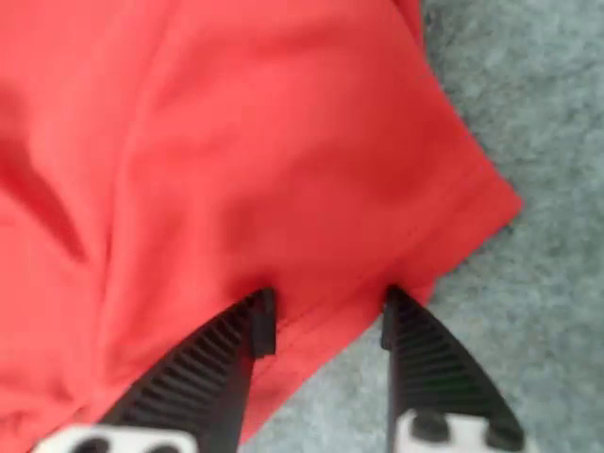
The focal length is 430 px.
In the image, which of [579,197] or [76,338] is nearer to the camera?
[579,197]

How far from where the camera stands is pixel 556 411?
120 mm

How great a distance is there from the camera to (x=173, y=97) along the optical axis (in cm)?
11.2

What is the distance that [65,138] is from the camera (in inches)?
4.73

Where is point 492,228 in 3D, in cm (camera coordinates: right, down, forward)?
(5.0, 0.0, 11.1)

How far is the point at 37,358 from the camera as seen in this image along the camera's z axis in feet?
0.452

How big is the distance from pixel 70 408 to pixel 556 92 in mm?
168

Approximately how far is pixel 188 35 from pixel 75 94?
3.8cm

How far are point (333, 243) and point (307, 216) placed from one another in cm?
1.0

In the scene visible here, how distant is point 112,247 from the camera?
0.124m

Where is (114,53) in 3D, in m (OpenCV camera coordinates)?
(-0.050, -0.047, 0.114)

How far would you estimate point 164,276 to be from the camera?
0.409 feet

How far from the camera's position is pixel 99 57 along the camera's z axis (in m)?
0.116

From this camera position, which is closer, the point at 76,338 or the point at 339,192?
the point at 339,192

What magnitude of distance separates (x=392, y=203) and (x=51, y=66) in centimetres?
10.2

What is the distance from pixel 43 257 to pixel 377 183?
0.333ft

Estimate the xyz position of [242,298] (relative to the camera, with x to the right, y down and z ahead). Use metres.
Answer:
(-0.017, 0.020, 0.122)

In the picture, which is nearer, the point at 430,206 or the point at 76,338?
the point at 430,206

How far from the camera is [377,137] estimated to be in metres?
0.107

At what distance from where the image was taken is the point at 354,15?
0.102 m

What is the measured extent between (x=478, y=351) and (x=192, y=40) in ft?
0.372
